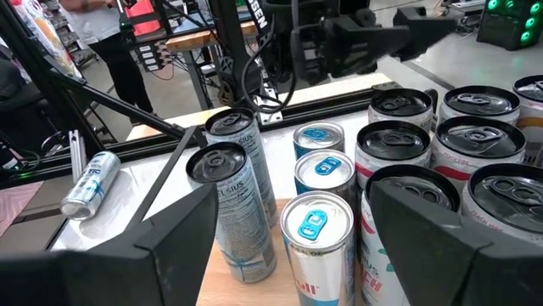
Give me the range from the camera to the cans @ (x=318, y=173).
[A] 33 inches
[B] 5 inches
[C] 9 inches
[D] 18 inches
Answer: C
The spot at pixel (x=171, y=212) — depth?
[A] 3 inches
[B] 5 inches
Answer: A
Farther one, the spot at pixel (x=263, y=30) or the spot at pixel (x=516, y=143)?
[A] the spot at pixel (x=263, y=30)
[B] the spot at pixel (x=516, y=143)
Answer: A
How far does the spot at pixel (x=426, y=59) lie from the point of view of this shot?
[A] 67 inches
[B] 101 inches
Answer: B
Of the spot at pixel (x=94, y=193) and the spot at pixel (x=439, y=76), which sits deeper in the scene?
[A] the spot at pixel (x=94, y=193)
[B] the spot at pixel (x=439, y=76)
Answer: B
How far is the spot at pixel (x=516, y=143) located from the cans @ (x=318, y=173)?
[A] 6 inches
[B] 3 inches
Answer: A
